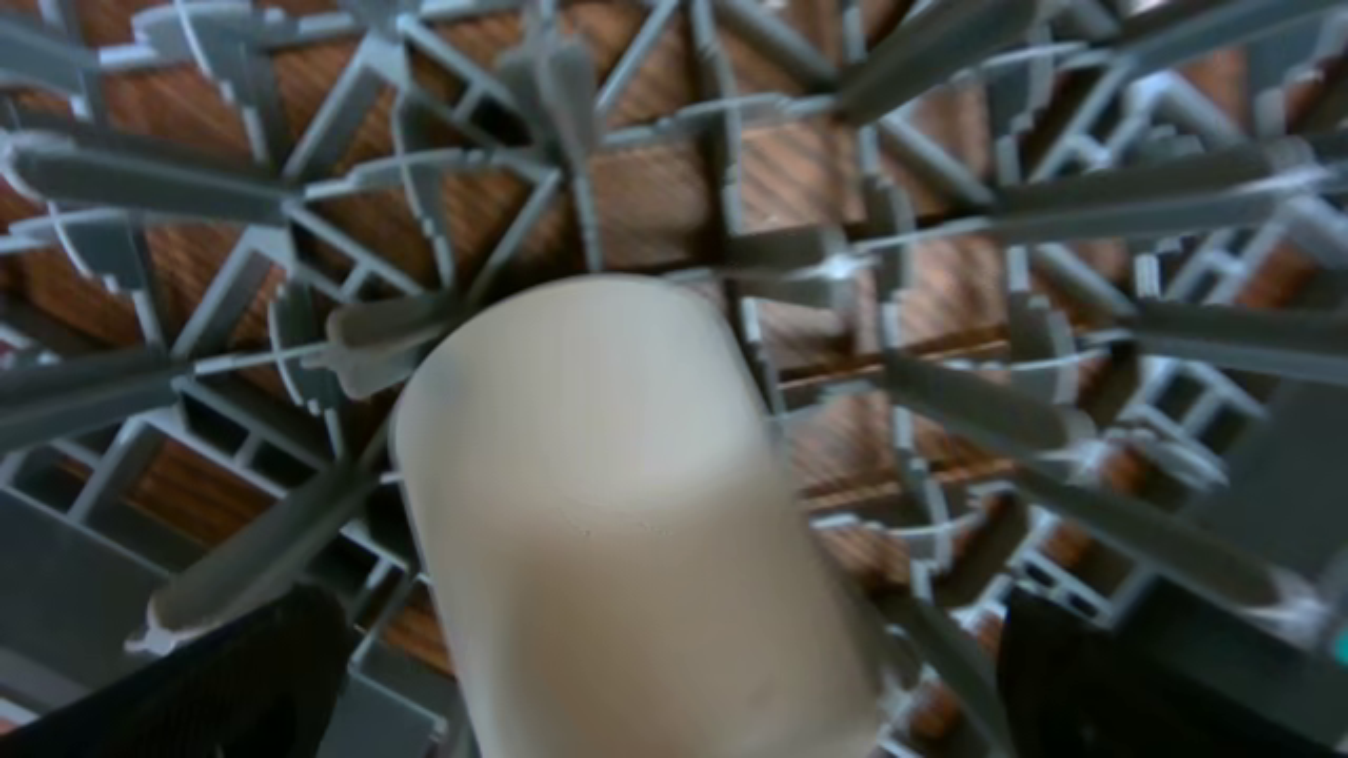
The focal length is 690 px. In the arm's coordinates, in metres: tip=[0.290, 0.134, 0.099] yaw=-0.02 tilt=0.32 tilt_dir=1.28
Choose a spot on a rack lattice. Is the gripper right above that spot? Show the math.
Rack lattice: at (1012, 211)
Where the gripper would land: (669, 623)
Error right in the image ~ 0.091 m
Error up in the image ~ 0.065 m
Image right, in the arm's axes = (cos(yaw), sin(yaw)) = (cos(-0.02), sin(-0.02)) = (1.000, -0.020)
Image up, in the arm's axes = (-sin(yaw), cos(yaw)) = (0.020, 1.000)
Move = error right * image right + error up * image up = 0.091 * (1.000, -0.020) + 0.065 * (0.020, 1.000) = (0.092, 0.063) m
Target = tip + move = (0.290, 0.134) + (0.092, 0.063) = (0.382, 0.197) m
Length of the move = sqrt(0.092**2 + 0.063**2) = 0.112 m
Lined up (within 0.02 m)? 0.112 >= 0.02, so no
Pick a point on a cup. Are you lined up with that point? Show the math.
Cup: at (613, 525)
Where the gripper would land: (669, 623)
Error right in the image ~ -0.007 m
Error up in the image ~ 0.011 m
Image right, in the arm's axes = (cos(yaw), sin(yaw)) = (cos(-0.02), sin(-0.02)) = (1.000, -0.020)
Image up, in the arm's axes = (-sin(yaw), cos(yaw)) = (0.020, 1.000)
Move = error right * image right + error up * image up = -0.007 * (1.000, -0.020) + 0.011 * (0.020, 1.000) = (-0.007, 0.011) m
Target = tip + move = (0.290, 0.134) + (-0.007, 0.011) = (0.283, 0.145) m
Length of the move = sqrt((-0.007)**2 + 0.011**2) = 0.013 m
Lined up (within 0.02 m)? 0.013 < 0.02, so yes
